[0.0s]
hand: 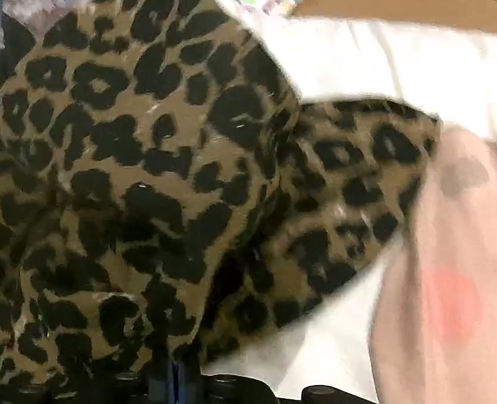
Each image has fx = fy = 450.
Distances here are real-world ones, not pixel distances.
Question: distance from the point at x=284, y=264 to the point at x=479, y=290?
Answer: 9.4cm

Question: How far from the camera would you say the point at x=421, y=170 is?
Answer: 21.9cm

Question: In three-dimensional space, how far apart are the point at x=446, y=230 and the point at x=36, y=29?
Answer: 33.6cm

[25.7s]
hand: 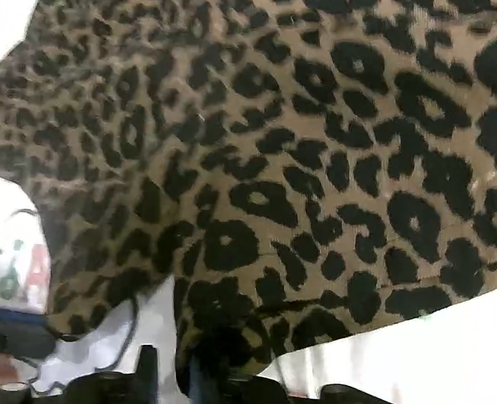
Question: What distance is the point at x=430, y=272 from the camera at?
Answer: 16.5cm

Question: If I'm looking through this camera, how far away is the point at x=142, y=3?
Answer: 28.7cm

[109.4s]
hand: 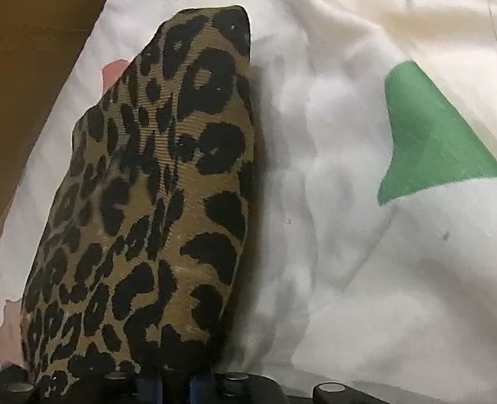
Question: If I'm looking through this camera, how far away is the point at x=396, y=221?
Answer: 11.0cm

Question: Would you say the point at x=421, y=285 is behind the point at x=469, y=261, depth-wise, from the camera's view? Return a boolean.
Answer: true

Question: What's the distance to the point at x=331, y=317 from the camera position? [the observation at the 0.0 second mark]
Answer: 19.9cm

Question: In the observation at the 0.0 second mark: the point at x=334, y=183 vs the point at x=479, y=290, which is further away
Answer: the point at x=334, y=183

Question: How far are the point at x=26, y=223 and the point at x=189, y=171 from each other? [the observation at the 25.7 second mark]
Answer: 16.6cm

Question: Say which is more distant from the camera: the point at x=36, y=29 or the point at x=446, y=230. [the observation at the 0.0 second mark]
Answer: the point at x=36, y=29

